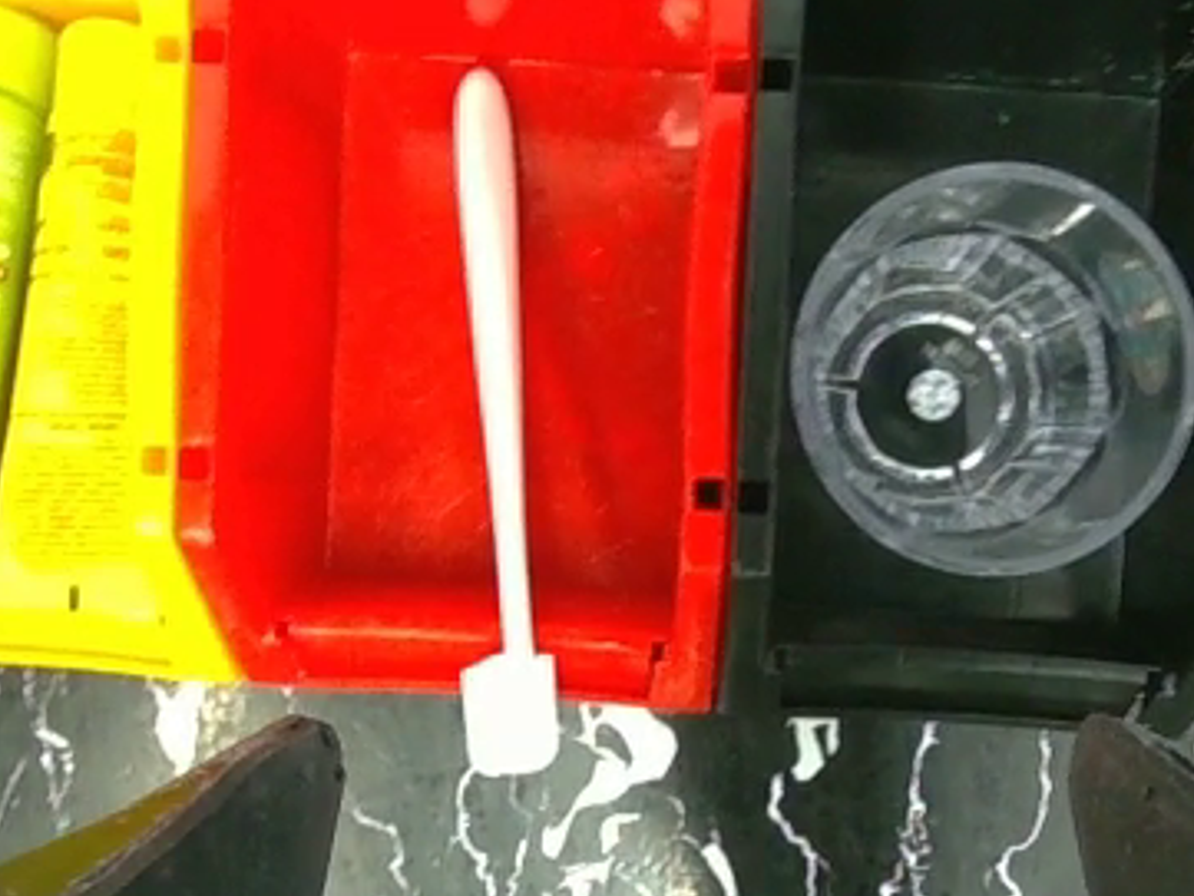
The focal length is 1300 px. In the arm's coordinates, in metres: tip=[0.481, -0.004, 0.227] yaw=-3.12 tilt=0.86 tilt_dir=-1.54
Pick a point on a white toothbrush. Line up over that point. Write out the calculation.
White toothbrush: at (507, 692)
Where the gripper would land: (725, 661)
Offset right in the image ≈ -0.052 m
Offset up in the image ≈ -0.007 m
Image right, in the arm's axes = (cos(yaw), sin(yaw)) = (cos(-3.12), sin(-3.12)) = (-1.000, -0.022)
Image up, in the arm's axes = (-sin(yaw), cos(yaw)) = (0.022, -1.000)
Move = offset right · image right + offset up · image up = -0.052 · (-1.000, -0.022) + (-0.007) · (0.022, -1.000) = (0.052, 0.008) m
New position = tip + move = (0.481, -0.004) + (0.052, 0.008) = (0.533, 0.004) m
Distance to move = √(0.052² + 0.008²) = 0.053 m
Lined up before the move (within 0.02 m)? 0.053 ≥ 0.02, so no
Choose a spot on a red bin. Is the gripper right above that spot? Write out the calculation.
Red bin: at (332, 507)
Where the gripper would land: (725, 661)
Offset right in the image ≈ -0.108 m
Offset up in the image ≈ 0.040 m
Image right, in the arm's axes = (cos(yaw), sin(yaw)) = (cos(-3.12), sin(-3.12)) = (-1.000, -0.022)
Image up, in the arm's axes = (-sin(yaw), cos(yaw)) = (0.022, -1.000)
Move = offset right · image right + offset up · image up = -0.108 · (-1.000, -0.022) + 0.040 · (0.022, -1.000) = (0.109, -0.038) m
New position = tip + move = (0.481, -0.004) + (0.109, -0.038) = (0.590, -0.042) m
Distance to move = √(0.109² + (-0.038)²) = 0.115 m
Lined up (within 0.02 m)? 0.115 ≥ 0.02, so no
